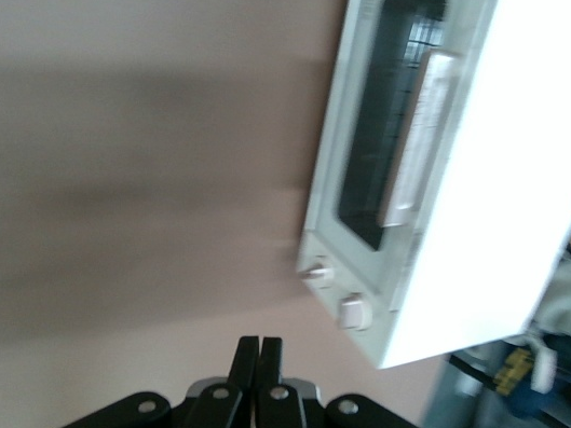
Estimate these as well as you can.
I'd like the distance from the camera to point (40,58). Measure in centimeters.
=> 34.2 centimeters
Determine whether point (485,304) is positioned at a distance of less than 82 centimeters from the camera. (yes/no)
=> yes
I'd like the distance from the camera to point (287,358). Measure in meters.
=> 0.630 meters
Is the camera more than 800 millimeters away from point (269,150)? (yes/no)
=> no
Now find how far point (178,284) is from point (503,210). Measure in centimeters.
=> 35.3 centimeters
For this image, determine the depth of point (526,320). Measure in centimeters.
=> 45.8 centimeters
